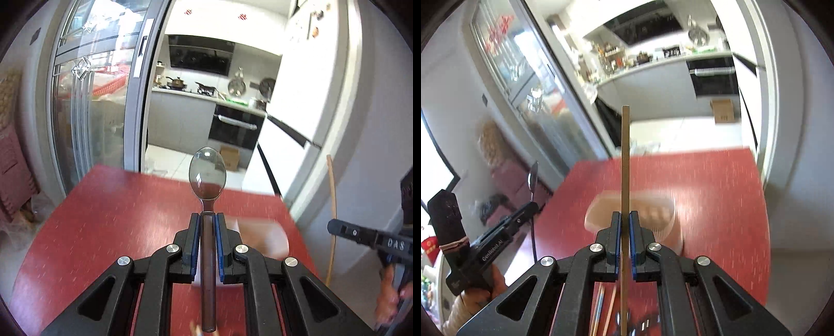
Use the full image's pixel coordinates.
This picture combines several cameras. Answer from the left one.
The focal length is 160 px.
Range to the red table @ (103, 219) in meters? 0.332
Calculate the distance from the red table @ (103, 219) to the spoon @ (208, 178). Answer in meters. 0.347
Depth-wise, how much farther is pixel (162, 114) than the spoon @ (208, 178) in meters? 1.711
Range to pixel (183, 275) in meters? 0.068
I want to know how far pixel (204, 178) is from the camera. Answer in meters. 0.138
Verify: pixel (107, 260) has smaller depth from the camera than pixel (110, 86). Yes
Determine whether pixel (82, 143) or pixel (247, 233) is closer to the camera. pixel (247, 233)
